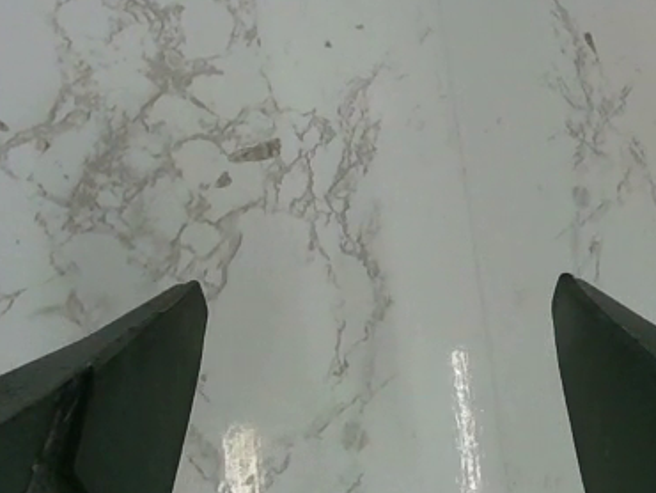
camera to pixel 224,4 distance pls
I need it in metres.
Approximately 0.329 metres.
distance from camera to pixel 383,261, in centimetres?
33.5 centimetres, roughly.
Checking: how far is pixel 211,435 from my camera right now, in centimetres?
Depth: 28.8 centimetres.
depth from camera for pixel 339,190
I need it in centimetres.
About 33.3 centimetres from the camera.
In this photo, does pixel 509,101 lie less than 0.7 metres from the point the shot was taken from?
yes
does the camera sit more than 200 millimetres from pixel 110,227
yes
